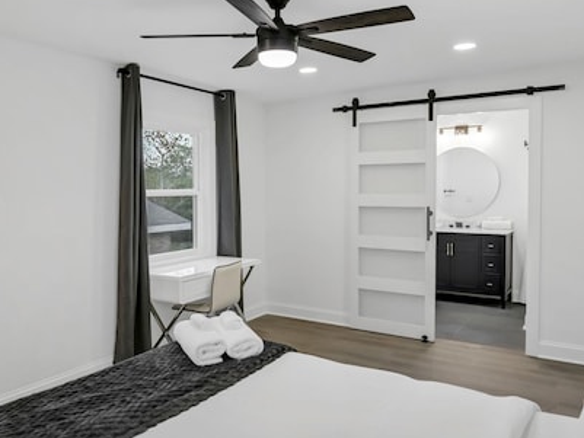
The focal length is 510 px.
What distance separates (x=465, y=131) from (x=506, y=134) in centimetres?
48

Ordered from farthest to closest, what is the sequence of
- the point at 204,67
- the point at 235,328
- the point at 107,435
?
1. the point at 204,67
2. the point at 235,328
3. the point at 107,435

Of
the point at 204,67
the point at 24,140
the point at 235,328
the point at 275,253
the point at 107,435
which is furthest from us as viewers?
the point at 275,253

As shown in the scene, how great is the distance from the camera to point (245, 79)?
4.51 m

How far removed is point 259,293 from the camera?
5704 millimetres

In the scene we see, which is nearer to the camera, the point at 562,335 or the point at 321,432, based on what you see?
the point at 321,432

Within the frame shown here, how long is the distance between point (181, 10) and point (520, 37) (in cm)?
221

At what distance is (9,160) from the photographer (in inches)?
124

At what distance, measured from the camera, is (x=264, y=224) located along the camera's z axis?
19.0 ft

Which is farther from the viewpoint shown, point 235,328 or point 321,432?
point 235,328

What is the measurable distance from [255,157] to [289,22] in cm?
262

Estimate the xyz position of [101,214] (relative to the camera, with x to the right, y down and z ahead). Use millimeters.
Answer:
(-1444, -33, 3767)

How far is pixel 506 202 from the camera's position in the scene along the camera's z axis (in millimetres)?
6657

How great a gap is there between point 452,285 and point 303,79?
3359mm

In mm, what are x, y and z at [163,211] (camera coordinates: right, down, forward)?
(-1166, -66, 4564)

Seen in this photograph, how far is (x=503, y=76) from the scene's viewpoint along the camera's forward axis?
4466mm

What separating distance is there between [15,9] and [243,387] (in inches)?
91.3

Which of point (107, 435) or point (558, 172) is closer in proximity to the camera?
point (107, 435)

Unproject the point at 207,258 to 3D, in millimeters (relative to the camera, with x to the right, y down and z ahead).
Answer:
(-828, 383, 4931)

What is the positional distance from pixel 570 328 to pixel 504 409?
2.83 m

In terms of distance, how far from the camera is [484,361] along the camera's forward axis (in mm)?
4269

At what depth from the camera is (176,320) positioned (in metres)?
4.33

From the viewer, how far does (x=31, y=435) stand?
158 cm
